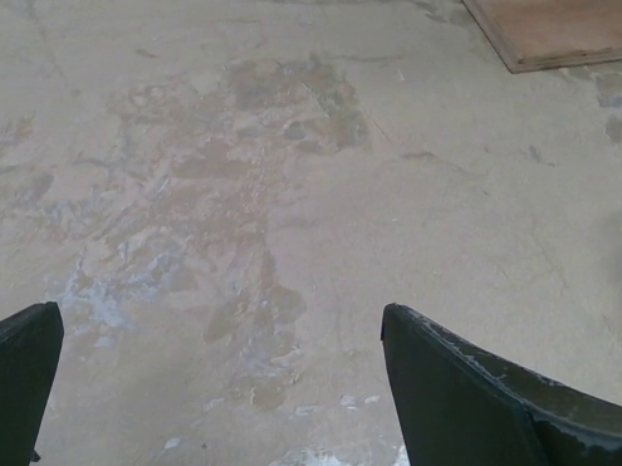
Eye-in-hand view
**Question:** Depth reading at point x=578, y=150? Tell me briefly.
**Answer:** It's 333 mm away.

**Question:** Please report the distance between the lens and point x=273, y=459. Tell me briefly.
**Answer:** It's roughly 215 mm from the lens.

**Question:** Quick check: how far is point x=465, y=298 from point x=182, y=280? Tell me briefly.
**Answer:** They're about 135 mm apart.

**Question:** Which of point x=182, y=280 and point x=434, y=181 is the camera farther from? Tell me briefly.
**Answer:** That's point x=434, y=181.

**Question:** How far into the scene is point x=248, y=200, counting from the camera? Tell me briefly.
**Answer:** Approximately 278 mm.

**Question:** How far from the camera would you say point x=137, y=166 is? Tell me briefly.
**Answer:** 278 mm or so.

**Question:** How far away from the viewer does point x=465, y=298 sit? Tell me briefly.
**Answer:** Roughly 268 mm from the viewpoint.

